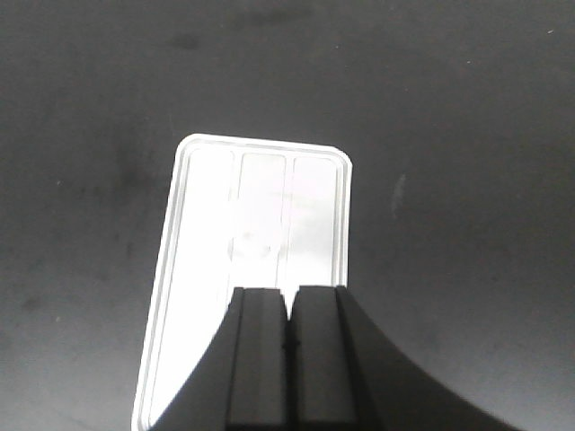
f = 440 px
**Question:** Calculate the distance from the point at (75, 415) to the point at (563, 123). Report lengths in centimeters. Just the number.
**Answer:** 47.4

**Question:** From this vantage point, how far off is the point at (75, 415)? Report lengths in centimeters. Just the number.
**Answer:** 32.0

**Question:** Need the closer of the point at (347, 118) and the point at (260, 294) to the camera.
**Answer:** point at (260, 294)

